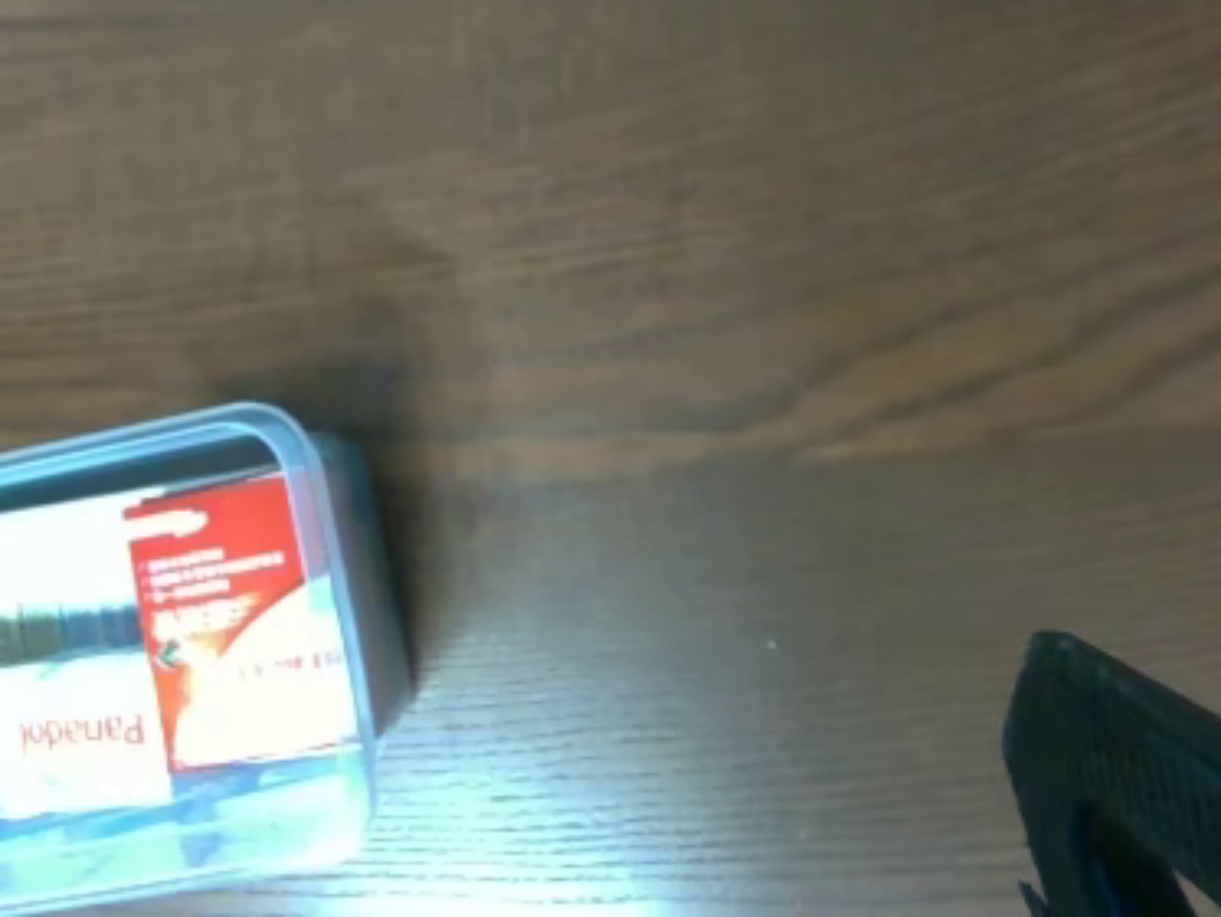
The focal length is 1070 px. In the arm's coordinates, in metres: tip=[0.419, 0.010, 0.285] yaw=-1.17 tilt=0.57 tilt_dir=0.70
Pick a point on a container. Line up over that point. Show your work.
Container: pixel (175, 718)
Going straight down, the gripper lands at: (638, 508)
Gap right in the picture ≈ -0.146 m
Gap up in the picture ≈ -0.065 m
Picture right, in the arm's axes = (cos(yaw), sin(yaw)) = (cos(-1.17), sin(-1.17)) = (0.390, -0.921)
Picture up, in the arm's axes = (-sin(yaw), cos(yaw)) = (0.921, 0.390)
Move = gap right · picture right + gap up · picture up = -0.146 · (0.390, -0.921) + (-0.065) · (0.921, 0.390) = (-0.117, 0.109) m
Target = tip + move = (0.419, 0.010) + (-0.117, 0.109) = (0.302, 0.119) m
Length of the move = √((-0.117)² + 0.109²) = 0.160 m
Already lined up (within 0.02 m)? 0.160 ≥ 0.02, so no
